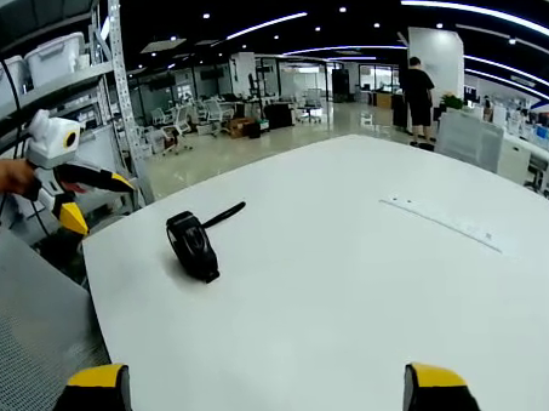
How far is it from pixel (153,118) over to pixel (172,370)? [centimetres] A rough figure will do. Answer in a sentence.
A straight line from pixel (153,118) to pixel (172,370) would be 625 cm long.

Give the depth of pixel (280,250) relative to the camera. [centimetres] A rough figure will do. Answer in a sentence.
Seen from the camera, pixel (280,250) lies at a depth of 41 cm.

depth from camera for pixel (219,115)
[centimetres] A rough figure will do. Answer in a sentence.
The distance from the camera to pixel (219,115) comes out to 542 cm.

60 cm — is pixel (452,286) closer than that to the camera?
yes

